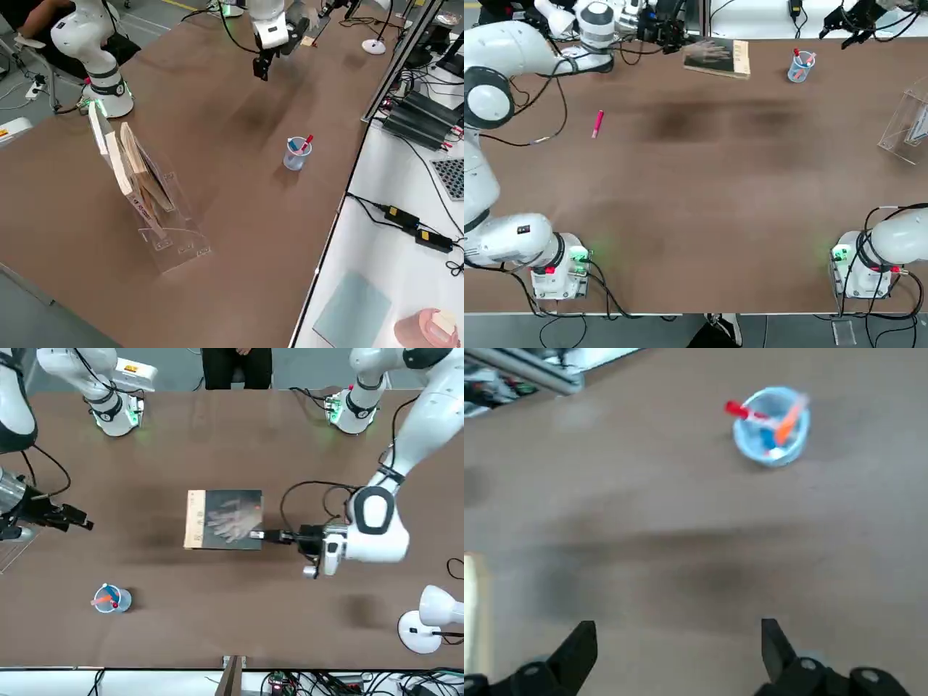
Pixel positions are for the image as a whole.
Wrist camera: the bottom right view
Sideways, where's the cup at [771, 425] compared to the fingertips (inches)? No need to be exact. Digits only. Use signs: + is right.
4
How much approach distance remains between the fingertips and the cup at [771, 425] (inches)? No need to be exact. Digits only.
10
